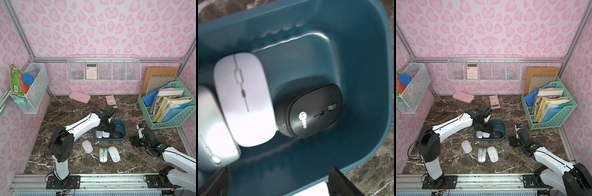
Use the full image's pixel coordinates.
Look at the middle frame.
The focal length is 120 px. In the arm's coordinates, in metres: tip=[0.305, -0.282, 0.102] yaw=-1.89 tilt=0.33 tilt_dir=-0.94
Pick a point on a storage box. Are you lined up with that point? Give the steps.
Storage box: pixel (373, 79)
Spot straight below the gripper: (268, 136)
Error right in the image ~ 0.109 m
Error up in the image ~ 0.065 m
Image right, in the arm's axes = (cos(yaw), sin(yaw)) = (cos(-1.89), sin(-1.89)) = (-0.314, -0.949)
Image up, in the arm's axes = (-sin(yaw), cos(yaw)) = (0.949, -0.314)
Move = error right * image right + error up * image up = 0.109 * (-0.314, -0.949) + 0.065 * (0.949, -0.314) = (0.027, -0.124) m
Target = tip + move = (0.305, -0.282) + (0.027, -0.124) = (0.332, -0.406) m
Length of the move = sqrt(0.027**2 + (-0.124)**2) = 0.127 m
Lined up (within 0.02 m)? 0.127 >= 0.02, so no
